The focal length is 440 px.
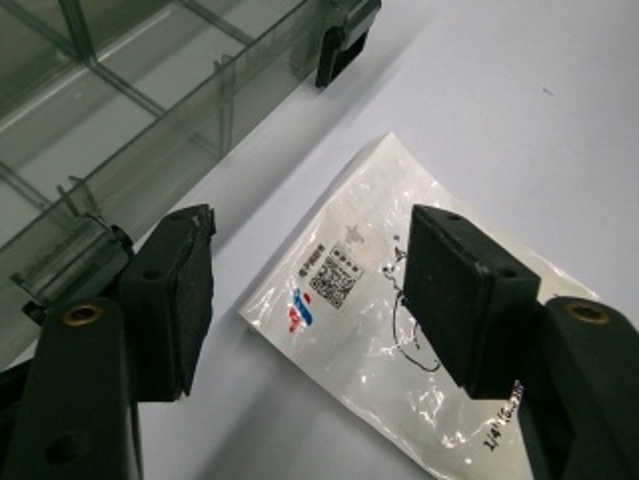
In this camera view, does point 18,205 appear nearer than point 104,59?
Yes

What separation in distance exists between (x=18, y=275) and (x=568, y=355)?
9.7cm

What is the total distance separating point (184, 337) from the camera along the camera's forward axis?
73mm

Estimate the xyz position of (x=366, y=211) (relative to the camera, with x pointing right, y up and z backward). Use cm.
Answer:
(1.4, 0.9, -13.7)

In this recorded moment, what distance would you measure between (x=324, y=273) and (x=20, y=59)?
0.374 feet

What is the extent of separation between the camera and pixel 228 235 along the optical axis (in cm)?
13.2

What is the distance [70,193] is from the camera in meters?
0.084

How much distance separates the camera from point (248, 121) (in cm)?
14.0

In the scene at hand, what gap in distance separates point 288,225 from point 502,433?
0.270 feet

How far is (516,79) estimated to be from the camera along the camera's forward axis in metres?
0.190

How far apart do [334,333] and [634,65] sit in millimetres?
197

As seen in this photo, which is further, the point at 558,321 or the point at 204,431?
the point at 204,431

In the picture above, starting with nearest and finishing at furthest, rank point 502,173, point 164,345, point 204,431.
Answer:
point 164,345
point 204,431
point 502,173

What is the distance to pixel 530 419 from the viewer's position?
7.3 centimetres

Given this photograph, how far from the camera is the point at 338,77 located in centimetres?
17.0

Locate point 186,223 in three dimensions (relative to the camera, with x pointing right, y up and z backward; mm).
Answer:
(-27, 3, -87)

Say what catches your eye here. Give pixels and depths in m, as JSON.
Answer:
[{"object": "bag", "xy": [360, 249], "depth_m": 0.132}]

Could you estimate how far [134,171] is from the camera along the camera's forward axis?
0.098 metres
